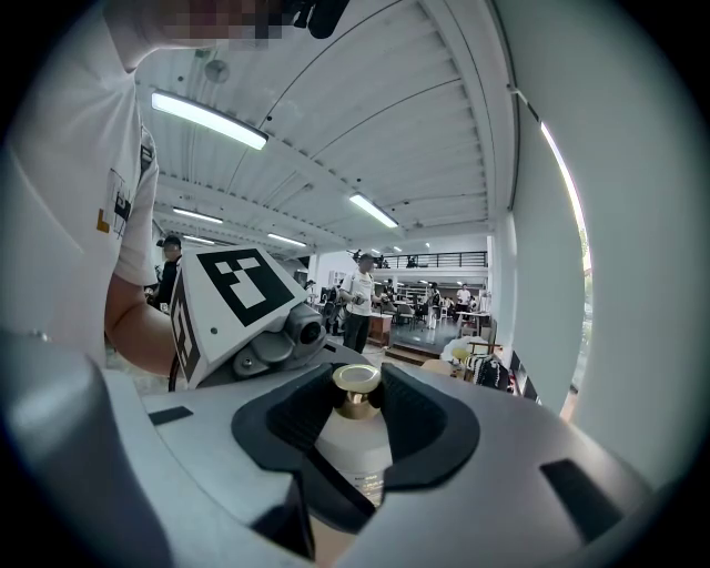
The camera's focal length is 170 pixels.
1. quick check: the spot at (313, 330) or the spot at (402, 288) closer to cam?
The spot at (313, 330), by the look of it.
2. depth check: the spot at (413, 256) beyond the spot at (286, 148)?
yes
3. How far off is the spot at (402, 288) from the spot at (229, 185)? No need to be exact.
I'd say 5.0 meters.
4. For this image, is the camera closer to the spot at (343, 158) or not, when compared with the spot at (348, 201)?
yes
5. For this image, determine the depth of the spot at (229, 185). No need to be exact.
Around 2.4 meters.
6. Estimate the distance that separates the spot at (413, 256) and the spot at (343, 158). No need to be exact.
Approximately 3.6 meters.
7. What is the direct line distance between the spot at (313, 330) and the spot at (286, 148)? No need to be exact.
approx 2.4 meters
